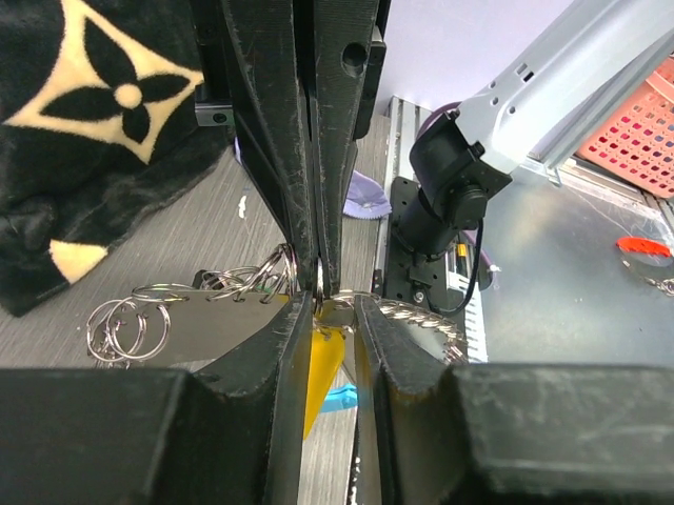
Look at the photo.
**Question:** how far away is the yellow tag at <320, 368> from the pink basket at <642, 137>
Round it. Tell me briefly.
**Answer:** About 80 cm, straight-line.

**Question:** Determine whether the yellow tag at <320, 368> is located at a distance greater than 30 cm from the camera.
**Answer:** no

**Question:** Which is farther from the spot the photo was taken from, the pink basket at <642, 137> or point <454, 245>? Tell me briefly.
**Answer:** The pink basket at <642, 137> lies farther out.

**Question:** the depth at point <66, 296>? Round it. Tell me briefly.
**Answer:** I'd say 32 cm.

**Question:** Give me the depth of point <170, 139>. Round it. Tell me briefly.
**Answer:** Somewhere near 40 cm.

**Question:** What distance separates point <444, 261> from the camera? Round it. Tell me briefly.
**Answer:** I'd estimate 48 cm.

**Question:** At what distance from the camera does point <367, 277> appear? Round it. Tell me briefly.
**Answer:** Around 43 cm.

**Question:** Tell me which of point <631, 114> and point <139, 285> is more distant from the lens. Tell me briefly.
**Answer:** It's point <631, 114>.

